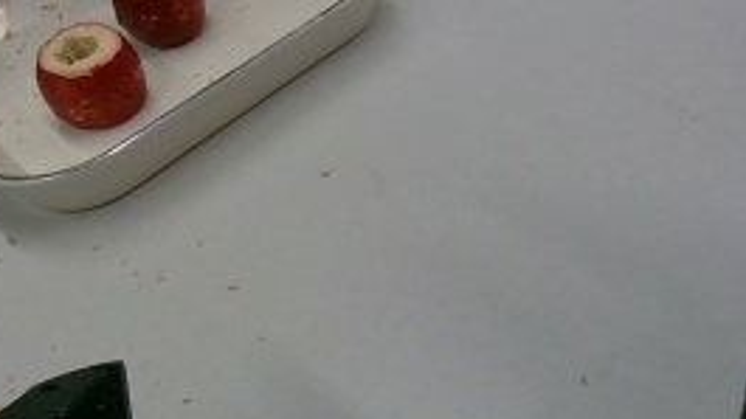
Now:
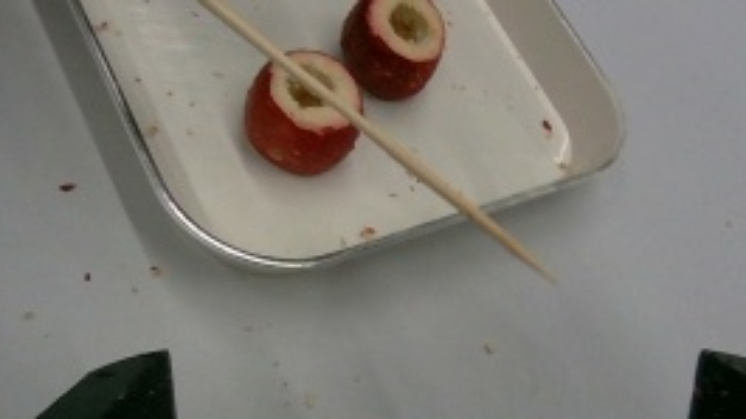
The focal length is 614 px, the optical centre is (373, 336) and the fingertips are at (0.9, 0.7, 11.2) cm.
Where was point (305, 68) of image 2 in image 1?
[67, 37]
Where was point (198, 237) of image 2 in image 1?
[12, 185]
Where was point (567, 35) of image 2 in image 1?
out of view
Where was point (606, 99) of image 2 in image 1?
out of view
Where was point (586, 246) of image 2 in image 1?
[407, 59]
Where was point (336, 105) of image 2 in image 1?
[99, 49]
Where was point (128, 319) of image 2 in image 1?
out of view
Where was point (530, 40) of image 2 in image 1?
out of view
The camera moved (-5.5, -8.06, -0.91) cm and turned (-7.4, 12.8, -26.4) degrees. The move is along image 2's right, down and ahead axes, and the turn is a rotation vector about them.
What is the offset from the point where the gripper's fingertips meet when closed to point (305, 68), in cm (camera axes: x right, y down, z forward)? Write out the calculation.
Match in image 1: (67, 37)
Lens distortion: small
Corrected for the turn = (67, 37) rotated by (7.4, -12.8, 26.4) degrees = (72, -283)
Shift in y = -283 − 68 = -351 px
Pixels from centre = -283 − 336 = -619 px
Depth = (focal length × move down − pixels from centre × move ahead) / shift = (614 × (-8.06) − (-619) × (-0.91)) / (-351) = (-4948.84 − 563.29) / (-351) = -5512.13 / (-351) = 15.7 cm
Right of the camera = (x − centre x) × depth / focal length = (305 − 373) × 15.7 / 614 = -1.7 cm
Down from the camera = (y − centre y) × depth / focal length = (68 − 336) × 15.7 / 614 = -6.9 cm
From the fingertips = (right, down, depth) − fingertips = (-1.7, -6.9, 15.7) − (0.9, 0.7, 11.2) = (-2.6, -7.6, 4.5) cm
Is that point where the fingertips would close? no
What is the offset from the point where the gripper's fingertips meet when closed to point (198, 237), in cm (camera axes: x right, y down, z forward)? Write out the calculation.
Match in image 1: (12, 185)
Lens distortion: small
Corrected for the turn = (12, 185) rotated by (7.4, -12.8, 26.4) degrees = (-72, -152)
Shift in y = -152 − 237 = -389 px
Pixels from centre = -152 − 336 = -488 px
Depth = (focal length × move down − pixels from centre × move ahead) / shift = (614 × (-8.06) − (-488) × (-0.91)) / (-389) = (-4948.84 − 444.08) / (-389) = -5392.92 / (-389) = 13.9 cm
Right of the camera = (x − centre x) × depth / focal length = (198 − 373) × 13.9 / 614 = -4.0 cm
Down from the camera = (y − centre y) × depth / focal length = (237 − 336) × 13.9 / 614 = -2.2 cm
From the fingertips = (right, down, depth) − fingertips = (-4.0, -2.2, 13.9) − (0.9, 0.7, 11.2) = (-4.9, -2.9, 2.7) cm
Is that point where the fingertips would close? no
